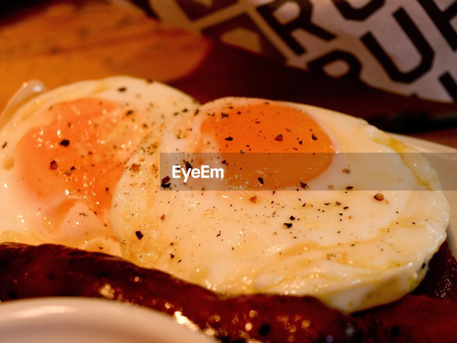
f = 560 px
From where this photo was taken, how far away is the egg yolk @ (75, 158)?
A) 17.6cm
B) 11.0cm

A

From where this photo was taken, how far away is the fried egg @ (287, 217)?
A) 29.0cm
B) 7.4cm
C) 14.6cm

C

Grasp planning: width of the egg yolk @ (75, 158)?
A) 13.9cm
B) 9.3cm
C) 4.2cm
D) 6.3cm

C

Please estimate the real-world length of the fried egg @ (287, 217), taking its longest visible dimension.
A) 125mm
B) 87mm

B

